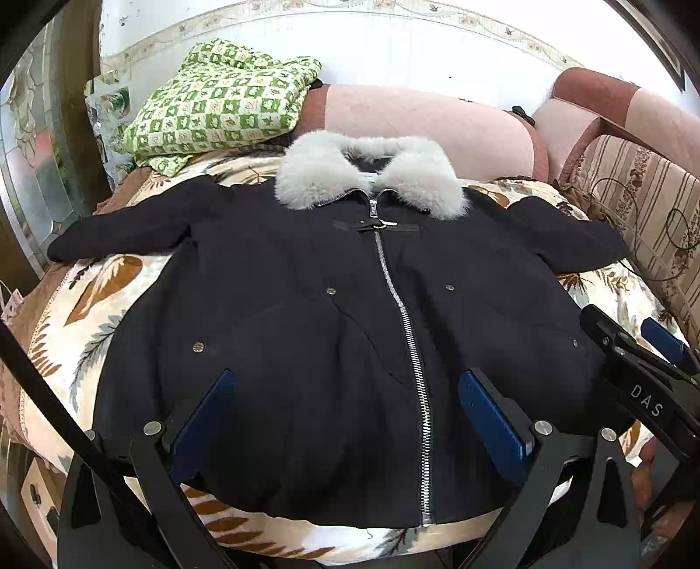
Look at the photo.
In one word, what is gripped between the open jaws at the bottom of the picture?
Nothing
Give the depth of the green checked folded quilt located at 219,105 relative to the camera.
460 mm.
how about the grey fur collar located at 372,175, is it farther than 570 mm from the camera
Nope.
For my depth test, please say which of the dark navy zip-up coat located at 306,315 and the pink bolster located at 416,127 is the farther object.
The pink bolster.
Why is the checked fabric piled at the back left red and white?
It is actually green and white, not red and white.
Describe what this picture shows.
A dark zip-up coat with a pale fluffy collar is spread out on a leaf-patterned cover, with cushioned seating behind it and black and blue gripper jaws in the foreground.
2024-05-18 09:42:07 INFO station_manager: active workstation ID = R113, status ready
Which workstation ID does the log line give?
The log line gives the workstation ID as R113.
